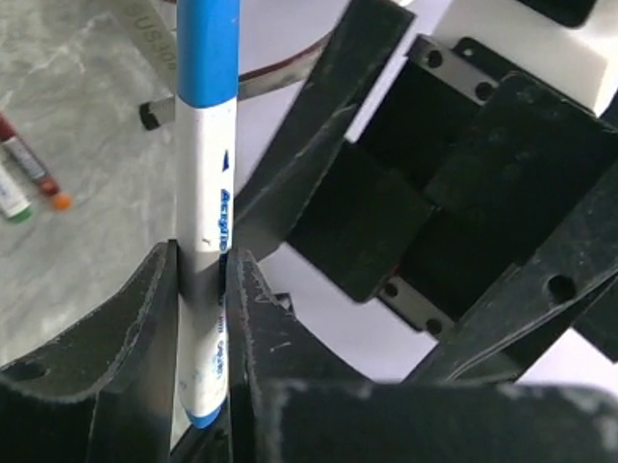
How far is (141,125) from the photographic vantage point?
47.7cm

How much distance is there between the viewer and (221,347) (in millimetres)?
159

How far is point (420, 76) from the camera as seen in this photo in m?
0.216

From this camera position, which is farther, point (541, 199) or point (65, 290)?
point (65, 290)

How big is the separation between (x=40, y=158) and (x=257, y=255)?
0.201m

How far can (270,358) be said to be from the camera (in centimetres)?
8.4

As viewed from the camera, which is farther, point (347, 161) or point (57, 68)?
point (57, 68)

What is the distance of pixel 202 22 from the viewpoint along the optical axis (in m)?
0.111

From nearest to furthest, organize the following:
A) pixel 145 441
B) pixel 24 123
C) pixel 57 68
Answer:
pixel 145 441 < pixel 24 123 < pixel 57 68

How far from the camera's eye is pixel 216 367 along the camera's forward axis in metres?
0.161

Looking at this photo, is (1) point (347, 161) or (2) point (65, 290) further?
(2) point (65, 290)

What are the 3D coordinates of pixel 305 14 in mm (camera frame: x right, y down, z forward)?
(-4, -240, 672)

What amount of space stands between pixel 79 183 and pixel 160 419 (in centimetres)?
32.2

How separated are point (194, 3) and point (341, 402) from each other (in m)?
0.093

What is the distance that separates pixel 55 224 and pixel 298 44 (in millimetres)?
410

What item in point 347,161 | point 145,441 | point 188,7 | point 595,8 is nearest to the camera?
point 145,441

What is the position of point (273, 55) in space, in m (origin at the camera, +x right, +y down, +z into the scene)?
(-0.040, -0.200, 0.690)

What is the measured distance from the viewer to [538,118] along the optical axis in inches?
7.62

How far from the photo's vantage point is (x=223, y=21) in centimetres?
11.2

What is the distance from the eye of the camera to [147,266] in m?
0.124

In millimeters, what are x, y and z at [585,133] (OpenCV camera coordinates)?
(80, -29, 189)

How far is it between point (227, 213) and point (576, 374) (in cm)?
64.7

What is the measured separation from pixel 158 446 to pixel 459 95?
0.518 ft
